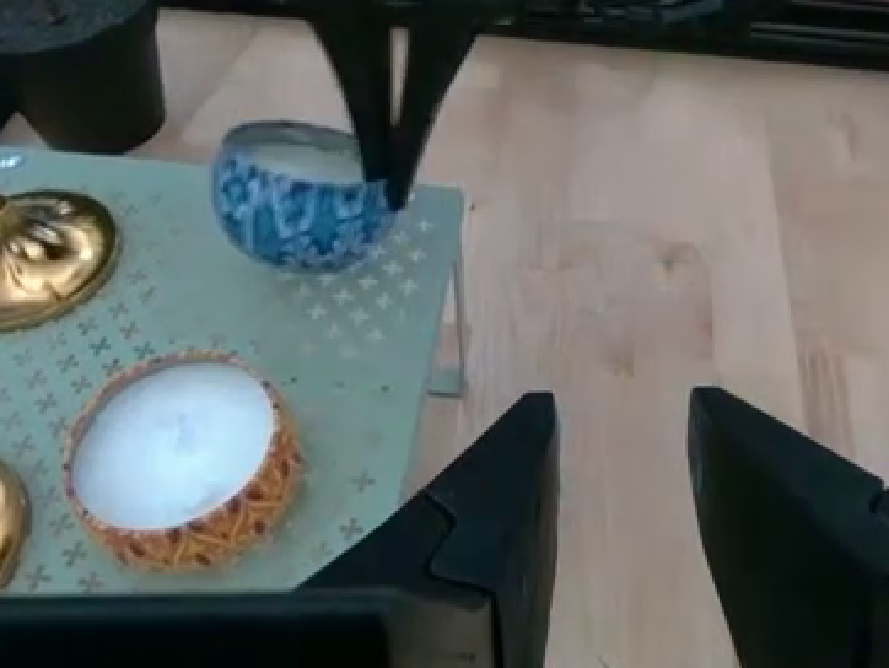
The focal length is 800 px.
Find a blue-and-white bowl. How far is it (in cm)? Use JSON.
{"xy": [303, 212], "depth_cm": 25.3}
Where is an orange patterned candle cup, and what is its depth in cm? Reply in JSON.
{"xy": [182, 453], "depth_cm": 22.1}
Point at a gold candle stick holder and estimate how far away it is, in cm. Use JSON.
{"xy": [25, 259], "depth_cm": 28.5}
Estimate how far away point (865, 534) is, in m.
0.07
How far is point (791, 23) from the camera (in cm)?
63.5
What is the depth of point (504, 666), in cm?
6.1
